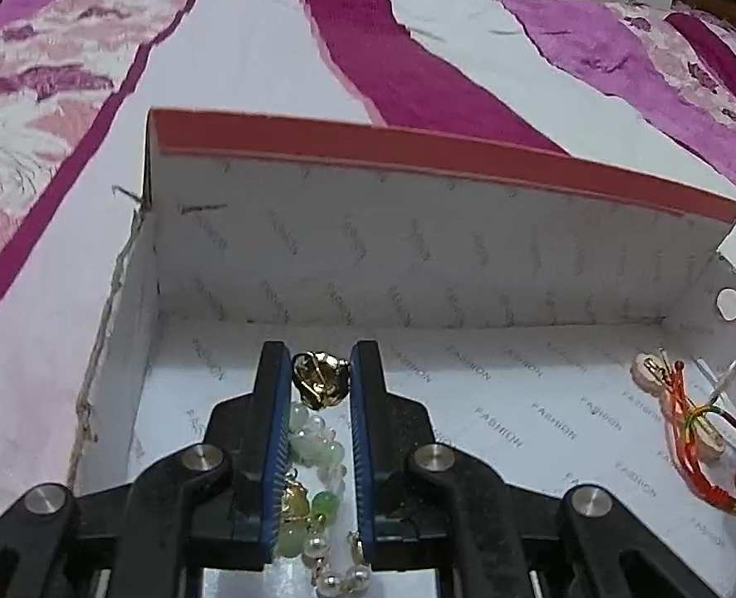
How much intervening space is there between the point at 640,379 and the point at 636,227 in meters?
0.070

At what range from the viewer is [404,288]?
0.686 feet

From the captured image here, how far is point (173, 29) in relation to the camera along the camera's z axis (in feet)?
1.807

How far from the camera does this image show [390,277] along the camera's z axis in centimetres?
20.3

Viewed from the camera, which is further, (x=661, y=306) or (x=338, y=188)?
(x=661, y=306)

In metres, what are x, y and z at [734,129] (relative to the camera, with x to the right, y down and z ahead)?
(0.782, -0.318, 0.823)

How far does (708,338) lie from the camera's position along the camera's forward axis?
23.3 centimetres

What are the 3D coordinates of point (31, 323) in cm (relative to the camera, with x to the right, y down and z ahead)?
(-12.8, 1.3, 16.6)

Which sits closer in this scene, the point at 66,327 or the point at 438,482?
the point at 438,482

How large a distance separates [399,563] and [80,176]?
26.4cm

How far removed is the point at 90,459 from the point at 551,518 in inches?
3.68

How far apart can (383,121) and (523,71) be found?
44.1 centimetres

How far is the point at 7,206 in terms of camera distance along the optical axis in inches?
8.21

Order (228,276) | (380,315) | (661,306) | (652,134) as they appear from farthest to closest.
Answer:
(652,134) > (661,306) > (380,315) > (228,276)

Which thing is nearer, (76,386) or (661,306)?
(76,386)

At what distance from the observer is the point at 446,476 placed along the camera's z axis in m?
0.078

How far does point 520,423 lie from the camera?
0.189 m

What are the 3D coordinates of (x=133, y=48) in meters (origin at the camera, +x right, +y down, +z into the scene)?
(-0.252, -0.267, 0.461)

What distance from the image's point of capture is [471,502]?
7.2 centimetres

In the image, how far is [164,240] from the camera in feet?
0.558

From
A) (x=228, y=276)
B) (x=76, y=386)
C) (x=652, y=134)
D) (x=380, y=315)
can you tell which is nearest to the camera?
(x=76, y=386)

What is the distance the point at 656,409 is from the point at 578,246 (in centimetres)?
8.6

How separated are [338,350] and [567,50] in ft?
3.200
